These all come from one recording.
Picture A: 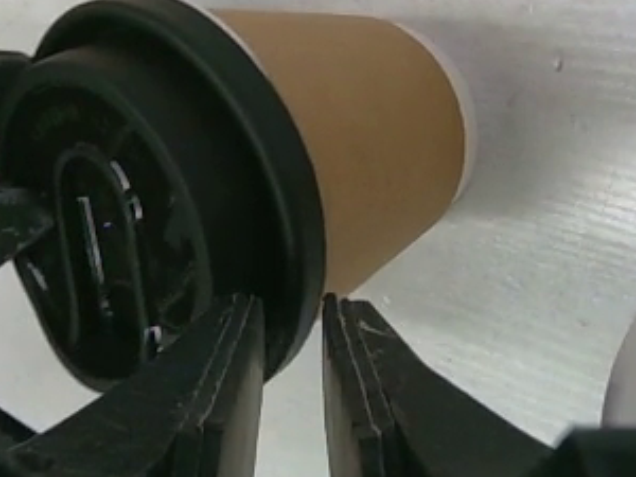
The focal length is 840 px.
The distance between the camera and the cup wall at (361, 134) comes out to 17.0cm.
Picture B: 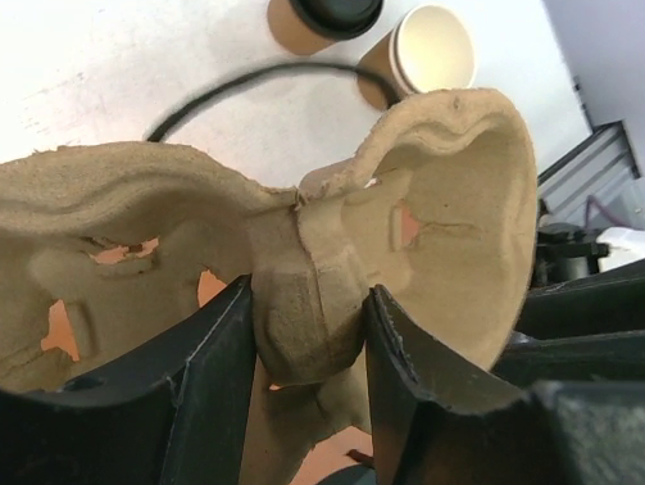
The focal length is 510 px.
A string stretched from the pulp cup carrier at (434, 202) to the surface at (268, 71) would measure 33.8cm.
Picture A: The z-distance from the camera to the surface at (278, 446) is 31.4cm.
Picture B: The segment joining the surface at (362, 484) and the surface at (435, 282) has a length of 40.4cm.
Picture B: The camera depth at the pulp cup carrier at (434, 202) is 19.5cm.
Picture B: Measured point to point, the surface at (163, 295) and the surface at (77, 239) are 3.2cm apart.
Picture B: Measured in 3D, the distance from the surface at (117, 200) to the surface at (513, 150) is 13.0cm.
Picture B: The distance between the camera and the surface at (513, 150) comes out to 17.5cm.
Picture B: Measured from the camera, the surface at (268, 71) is 48.3cm away.
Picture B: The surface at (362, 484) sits 53.0cm from the camera.
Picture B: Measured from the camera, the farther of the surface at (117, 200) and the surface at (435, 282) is the surface at (435, 282).
